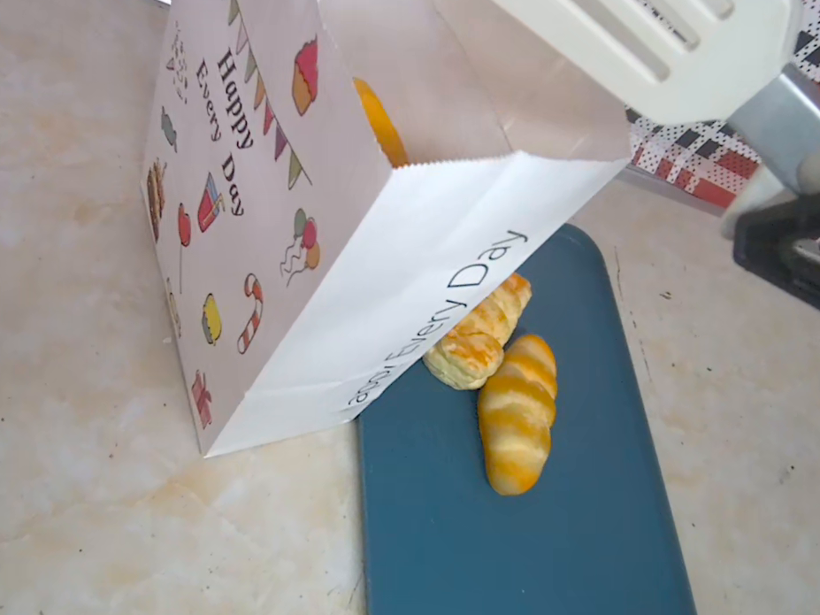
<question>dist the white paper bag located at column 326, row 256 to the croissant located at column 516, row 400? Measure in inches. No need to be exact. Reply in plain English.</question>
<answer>Straight-line distance, the white paper bag located at column 326, row 256 to the croissant located at column 516, row 400: 11 in.</answer>
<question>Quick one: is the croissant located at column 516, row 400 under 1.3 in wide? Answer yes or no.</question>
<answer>No</answer>
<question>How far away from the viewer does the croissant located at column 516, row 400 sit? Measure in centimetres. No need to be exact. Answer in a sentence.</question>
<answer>The camera sees the croissant located at column 516, row 400 at a depth of 45 cm.</answer>
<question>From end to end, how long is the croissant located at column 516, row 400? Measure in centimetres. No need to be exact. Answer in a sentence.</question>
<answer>In real life, the croissant located at column 516, row 400 is about 11 cm long.</answer>
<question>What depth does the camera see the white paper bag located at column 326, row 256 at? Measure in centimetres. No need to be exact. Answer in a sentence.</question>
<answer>The depth of the white paper bag located at column 326, row 256 is 21 cm.</answer>
